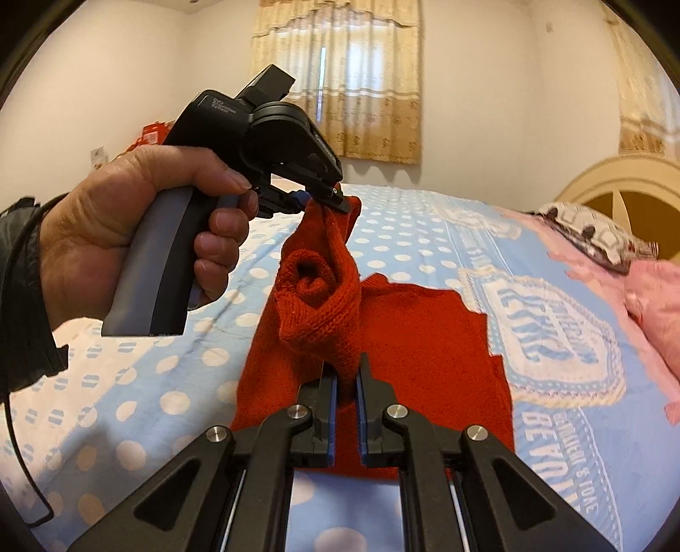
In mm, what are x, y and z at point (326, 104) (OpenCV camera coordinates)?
(-116, -1447, 1629)

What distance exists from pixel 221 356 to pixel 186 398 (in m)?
0.062

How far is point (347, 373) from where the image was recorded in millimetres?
102

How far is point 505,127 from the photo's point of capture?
1434 millimetres

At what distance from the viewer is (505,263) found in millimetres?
466

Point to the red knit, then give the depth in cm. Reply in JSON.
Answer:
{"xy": [425, 331], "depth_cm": 26.7}

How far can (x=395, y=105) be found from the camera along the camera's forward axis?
5.089ft

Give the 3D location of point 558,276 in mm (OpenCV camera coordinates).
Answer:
(488, -37, 437)

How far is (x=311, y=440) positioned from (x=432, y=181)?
211.5 cm

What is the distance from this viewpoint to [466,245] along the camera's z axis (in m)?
0.532

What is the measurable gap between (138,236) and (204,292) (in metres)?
0.047

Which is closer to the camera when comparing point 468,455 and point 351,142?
point 468,455

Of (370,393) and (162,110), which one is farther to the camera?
(162,110)

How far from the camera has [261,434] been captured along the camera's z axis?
64 mm

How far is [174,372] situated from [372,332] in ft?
0.697

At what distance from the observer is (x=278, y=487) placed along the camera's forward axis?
0.045m

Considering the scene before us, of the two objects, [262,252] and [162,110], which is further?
[162,110]

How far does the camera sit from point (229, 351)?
256 millimetres
